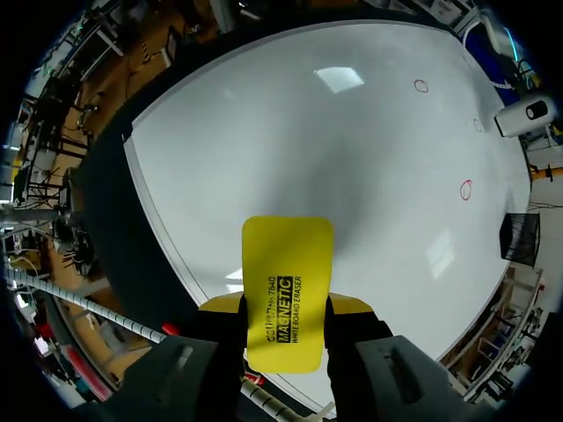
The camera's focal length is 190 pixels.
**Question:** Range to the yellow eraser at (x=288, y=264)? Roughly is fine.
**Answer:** 9 cm.

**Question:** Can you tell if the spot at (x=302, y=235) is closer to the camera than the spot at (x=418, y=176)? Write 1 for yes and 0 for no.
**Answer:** 1

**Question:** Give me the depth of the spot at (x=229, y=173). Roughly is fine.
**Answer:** 16 cm.

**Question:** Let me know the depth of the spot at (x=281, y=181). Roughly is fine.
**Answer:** 16 cm.

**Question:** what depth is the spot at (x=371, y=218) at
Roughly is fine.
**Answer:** 16 cm.

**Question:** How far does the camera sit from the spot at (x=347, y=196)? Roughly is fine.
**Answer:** 16 cm.

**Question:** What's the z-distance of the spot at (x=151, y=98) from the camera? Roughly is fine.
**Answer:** 16 cm.

